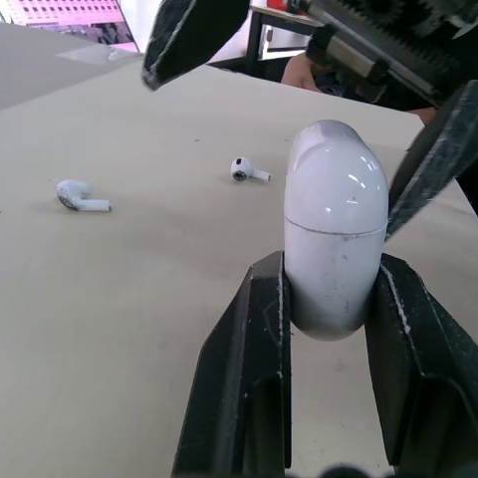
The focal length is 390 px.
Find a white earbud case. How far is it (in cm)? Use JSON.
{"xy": [335, 224], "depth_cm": 7.2}
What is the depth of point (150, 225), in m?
0.213
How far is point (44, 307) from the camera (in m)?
0.153
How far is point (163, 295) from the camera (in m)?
0.172
